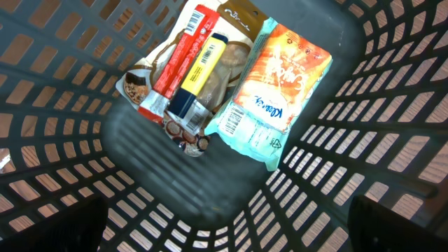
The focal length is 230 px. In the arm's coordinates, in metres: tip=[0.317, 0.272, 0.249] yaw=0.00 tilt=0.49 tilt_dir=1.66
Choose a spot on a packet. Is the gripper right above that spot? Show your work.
Packet: pixel (276, 91)
Spot straight below the gripper: (231, 154)
Offset right in the picture ≈ 0.038 m
Offset up in the picture ≈ 0.066 m
Picture right, in the arm's axes = (cos(yaw), sin(yaw)) = (cos(0.00), sin(0.00)) = (1.000, 0.000)
Picture up, in the arm's axes = (-sin(yaw), cos(yaw)) = (0.000, 1.000)
Move = offset right · picture right + offset up · picture up = 0.038 · (1.000, 0.000) + 0.066 · (0.000, 1.000) = (0.038, 0.066) m
Target = tip + move = (0.317, 0.272) + (0.038, 0.066) = (0.355, 0.338) m
Distance to move = √(0.038² + 0.066²) = 0.076 m
Lined up (within 0.02 m)? 0.076 ≥ 0.02, so no
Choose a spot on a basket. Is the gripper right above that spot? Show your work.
Basket: pixel (364, 105)
Spot straight below the gripper: (231, 154)
Offset right in the picture ≈ 0.130 m
Offset up in the picture ≈ 0.060 m
Picture right, in the arm's axes = (cos(yaw), sin(yaw)) = (cos(0.00), sin(0.00)) = (1.000, 0.000)
Picture up, in the arm's axes = (-sin(yaw), cos(yaw)) = (0.000, 1.000)
Move = offset right · picture right + offset up · picture up = 0.130 · (1.000, 0.000) + 0.060 · (0.000, 1.000) = (0.130, 0.060) m
Target = tip + move = (0.317, 0.272) + (0.130, 0.060) = (0.447, 0.332) m
Distance to move = √(0.130² + 0.060²) = 0.143 m
Lined up (within 0.02 m)? 0.143 ≥ 0.02, so no
